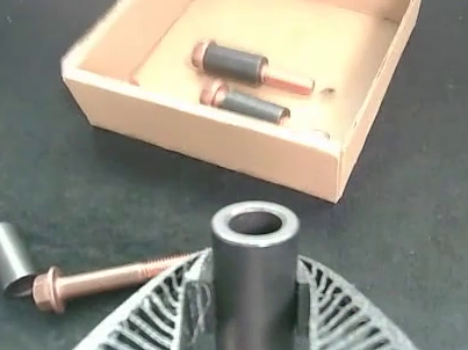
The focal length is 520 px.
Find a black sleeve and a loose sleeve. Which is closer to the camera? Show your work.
Black sleeve: pixel (253, 285), depth ≈ 11.4 cm
Loose sleeve: pixel (8, 256), depth ≈ 24.1 cm
Compare the depths: 11.4 < 24.1
Closer to the camera: black sleeve
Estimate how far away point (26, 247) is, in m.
0.25
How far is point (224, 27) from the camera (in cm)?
34.9
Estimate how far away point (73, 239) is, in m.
0.26
